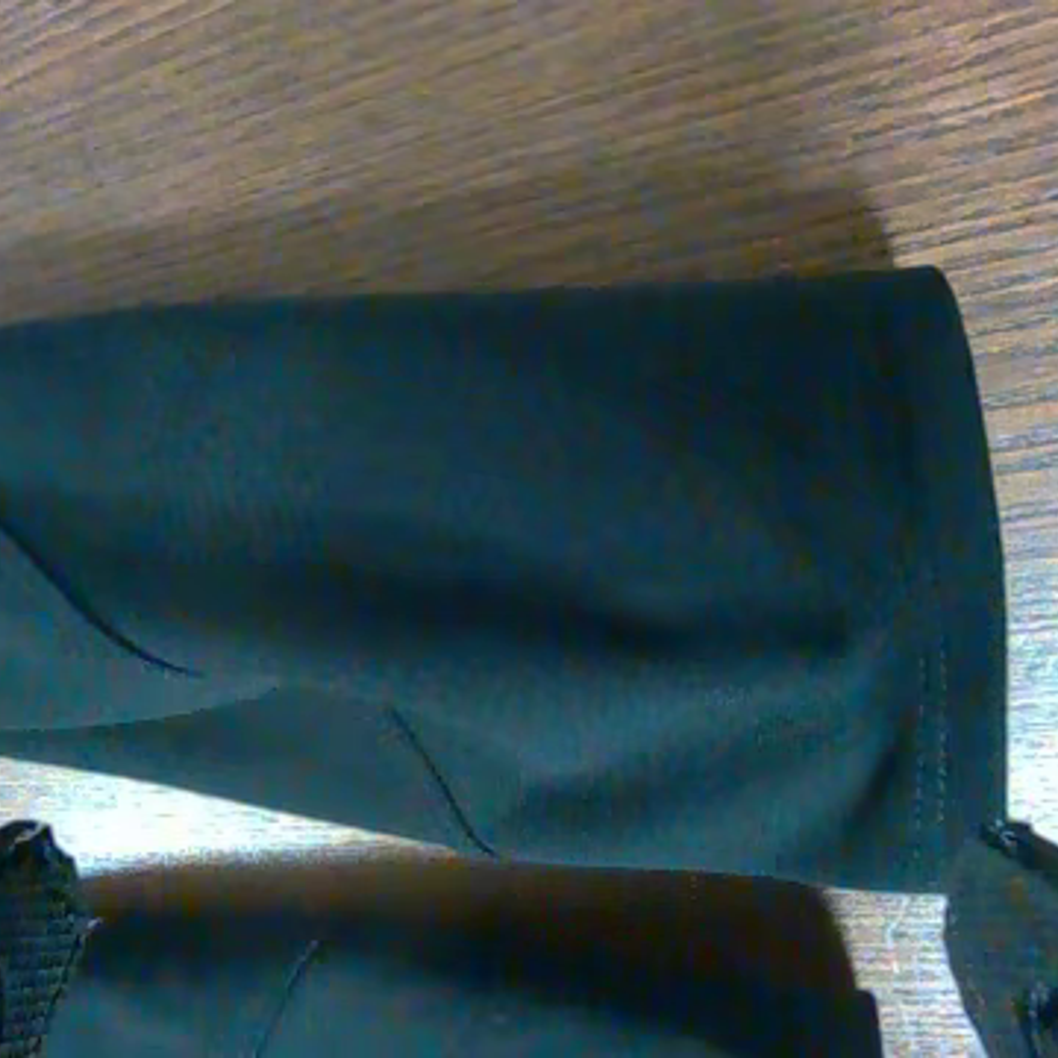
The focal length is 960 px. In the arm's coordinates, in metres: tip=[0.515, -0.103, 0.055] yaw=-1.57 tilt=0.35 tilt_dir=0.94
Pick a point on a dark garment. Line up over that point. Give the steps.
Dark garment: at (501, 574)
Going straight down, the gripper lands at: (603, 693)
Gap right in the picture ≈ -0.017 m
Gap up in the picture ≈ 0.016 m
Picture right, in the arm's axes = (cos(yaw), sin(yaw)) = (cos(-1.57), sin(-1.57)) = (0.001, -1.000)
Picture up, in the arm's axes = (-sin(yaw), cos(yaw)) = (1.000, 0.001)
Move = gap right · picture right + gap up · picture up = -0.017 · (0.001, -1.000) + 0.016 · (1.000, 0.001) = (0.016, 0.017) m
Target = tip + move = (0.515, -0.103) + (0.016, 0.017) = (0.531, -0.086) m
Length of the move = √(0.016² + 0.017²) = 0.023 m
Lined up before the move (within 0.02 m)? 0.023 ≥ 0.02, so no
